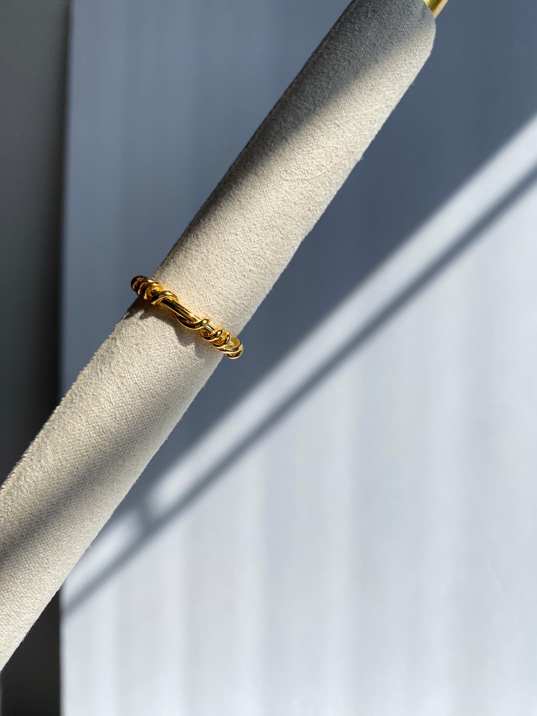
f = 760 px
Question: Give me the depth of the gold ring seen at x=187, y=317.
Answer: Roughly 12 cm.

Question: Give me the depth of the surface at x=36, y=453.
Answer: Roughly 12 cm.

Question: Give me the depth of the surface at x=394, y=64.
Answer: Roughly 12 cm.

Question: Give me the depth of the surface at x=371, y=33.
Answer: Roughly 12 cm.

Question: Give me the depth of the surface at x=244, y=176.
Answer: Roughly 12 cm.

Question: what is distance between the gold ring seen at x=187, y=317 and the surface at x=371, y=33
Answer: Roughly 5 cm.

